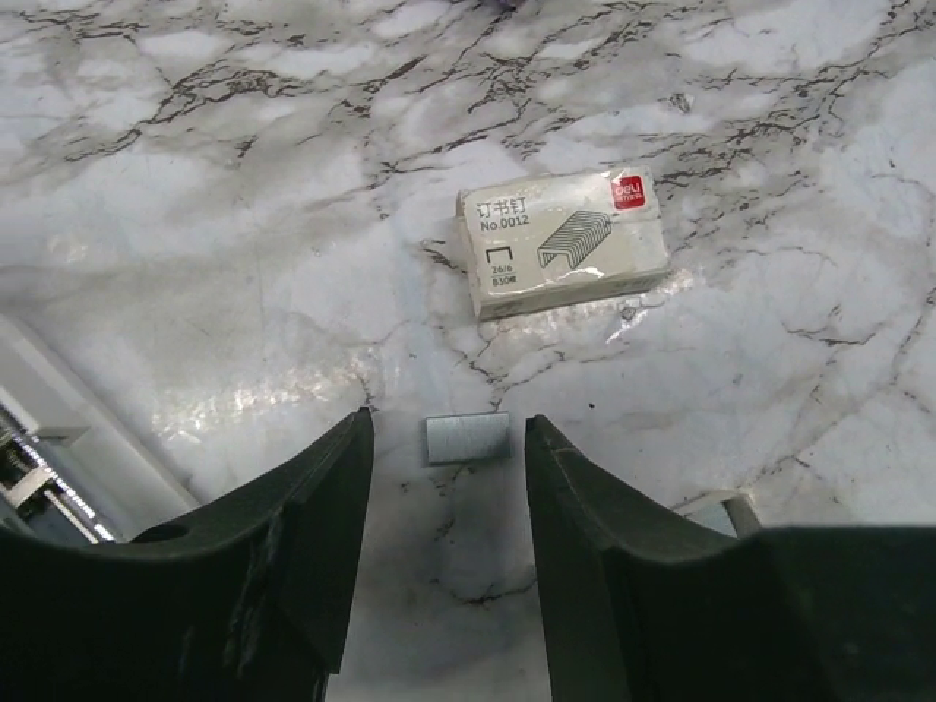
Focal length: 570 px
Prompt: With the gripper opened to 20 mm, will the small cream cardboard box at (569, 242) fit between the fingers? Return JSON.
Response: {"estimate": false}

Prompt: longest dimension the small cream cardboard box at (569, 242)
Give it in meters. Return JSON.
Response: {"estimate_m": 0.054}

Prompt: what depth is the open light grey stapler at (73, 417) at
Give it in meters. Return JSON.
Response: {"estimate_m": 0.136}

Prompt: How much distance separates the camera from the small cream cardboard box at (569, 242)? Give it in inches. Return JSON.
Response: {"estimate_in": 6.0}

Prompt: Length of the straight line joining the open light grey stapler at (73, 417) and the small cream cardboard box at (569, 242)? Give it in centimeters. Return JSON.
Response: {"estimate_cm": 13.1}

